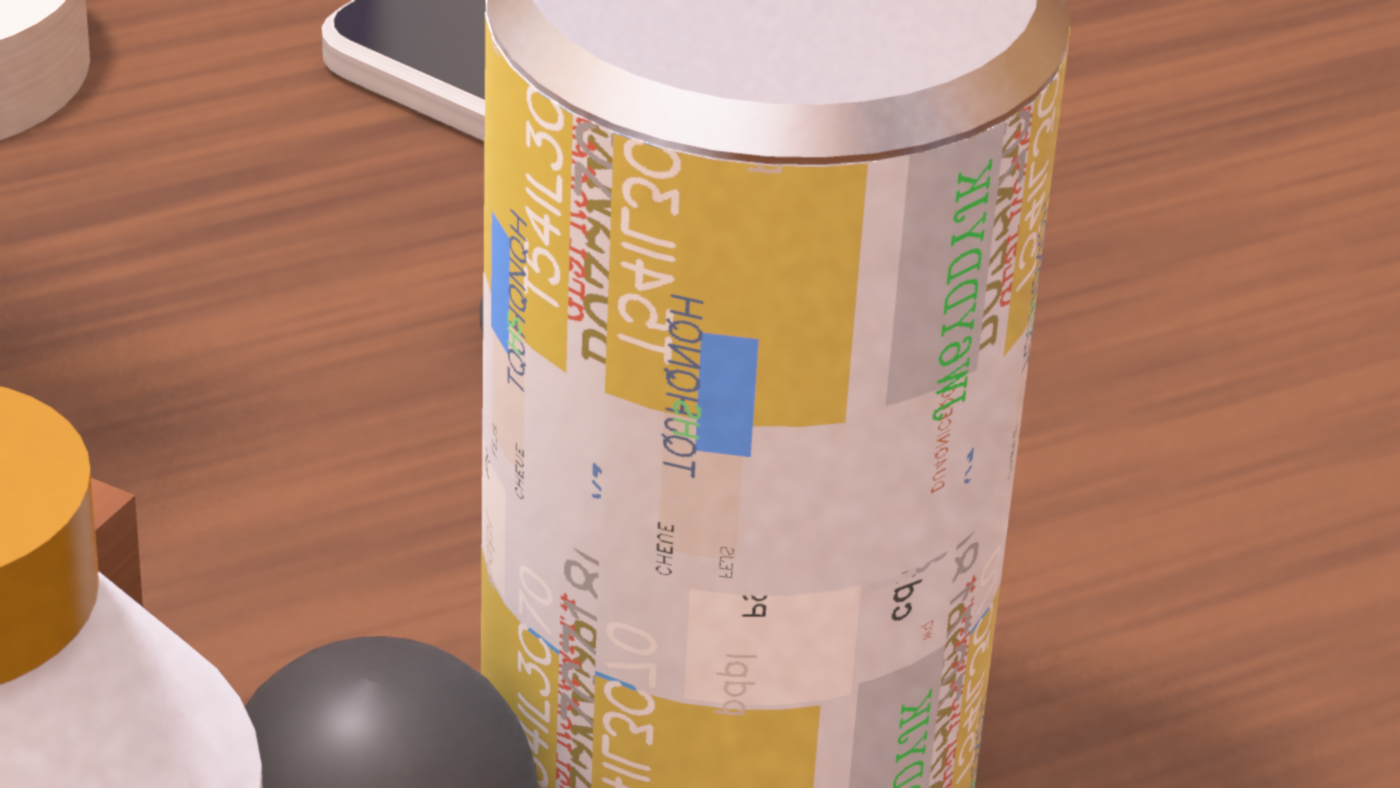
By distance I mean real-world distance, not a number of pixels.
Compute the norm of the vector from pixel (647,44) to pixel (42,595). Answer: approx. 102 mm
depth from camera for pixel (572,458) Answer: approx. 385 mm
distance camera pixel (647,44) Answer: approx. 361 mm
